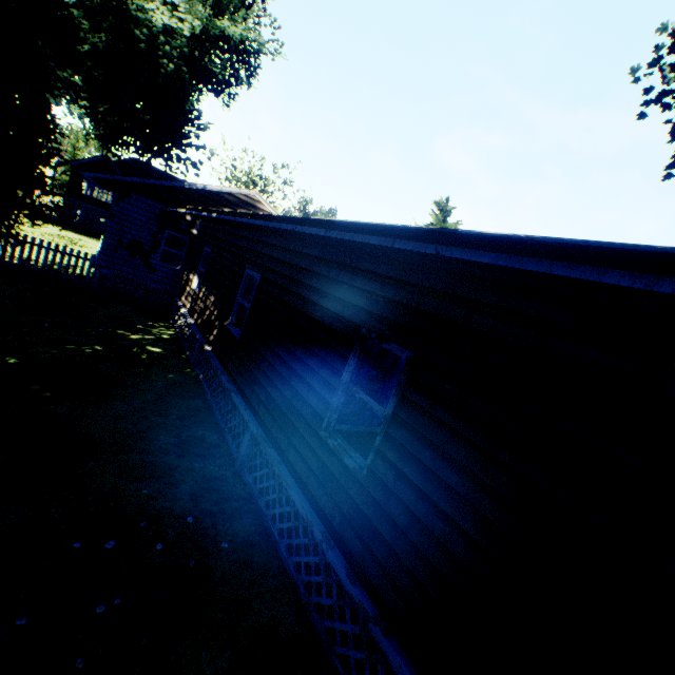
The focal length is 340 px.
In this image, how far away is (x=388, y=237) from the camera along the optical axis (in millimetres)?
2578

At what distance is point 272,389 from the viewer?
6.09 meters

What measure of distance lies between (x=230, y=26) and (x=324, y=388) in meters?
30.3

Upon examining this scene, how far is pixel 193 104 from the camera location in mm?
25172

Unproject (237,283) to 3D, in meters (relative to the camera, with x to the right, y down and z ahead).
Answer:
(-2.59, -1.41, 8.78)

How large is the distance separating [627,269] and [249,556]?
5.34m

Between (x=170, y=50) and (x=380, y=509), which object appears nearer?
(x=380, y=509)

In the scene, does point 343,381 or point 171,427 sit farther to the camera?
point 171,427

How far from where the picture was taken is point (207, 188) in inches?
583

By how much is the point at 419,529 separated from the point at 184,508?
147 inches

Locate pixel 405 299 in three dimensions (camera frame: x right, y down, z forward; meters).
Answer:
(0.81, -0.46, 4.00)

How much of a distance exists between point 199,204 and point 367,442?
1341 centimetres

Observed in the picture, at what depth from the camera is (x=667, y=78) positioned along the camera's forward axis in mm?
12922

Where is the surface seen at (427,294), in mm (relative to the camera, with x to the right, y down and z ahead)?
(1003, -475, 3754)

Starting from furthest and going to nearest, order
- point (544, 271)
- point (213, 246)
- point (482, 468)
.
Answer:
point (213, 246)
point (482, 468)
point (544, 271)

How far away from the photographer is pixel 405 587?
3.21 meters

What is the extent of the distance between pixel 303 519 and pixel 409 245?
163 inches

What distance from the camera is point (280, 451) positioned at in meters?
5.45

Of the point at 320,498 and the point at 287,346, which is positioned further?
the point at 287,346

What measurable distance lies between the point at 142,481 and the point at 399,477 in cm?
422

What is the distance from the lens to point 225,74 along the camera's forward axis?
27797 mm

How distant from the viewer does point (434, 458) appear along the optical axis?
10.7 feet

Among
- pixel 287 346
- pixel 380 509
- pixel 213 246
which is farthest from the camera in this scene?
pixel 213 246
